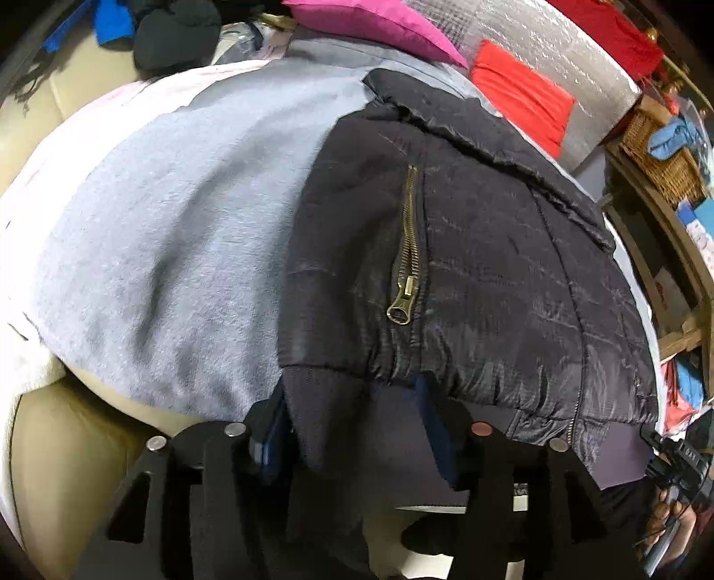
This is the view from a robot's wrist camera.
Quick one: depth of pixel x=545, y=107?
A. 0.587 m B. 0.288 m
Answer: A
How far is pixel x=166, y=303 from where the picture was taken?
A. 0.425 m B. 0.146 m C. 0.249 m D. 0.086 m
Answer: B
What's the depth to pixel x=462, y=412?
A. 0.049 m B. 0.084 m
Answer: B
